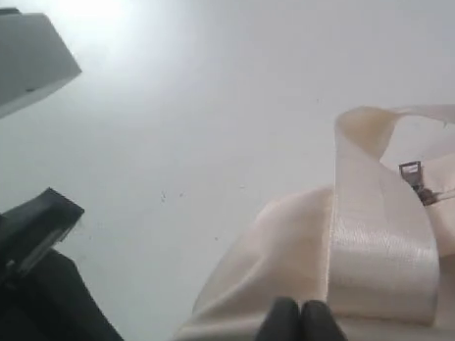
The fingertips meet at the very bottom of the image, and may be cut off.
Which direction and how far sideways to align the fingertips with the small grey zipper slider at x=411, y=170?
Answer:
right: 58 mm
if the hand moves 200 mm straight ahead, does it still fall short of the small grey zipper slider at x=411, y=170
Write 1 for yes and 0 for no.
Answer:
0
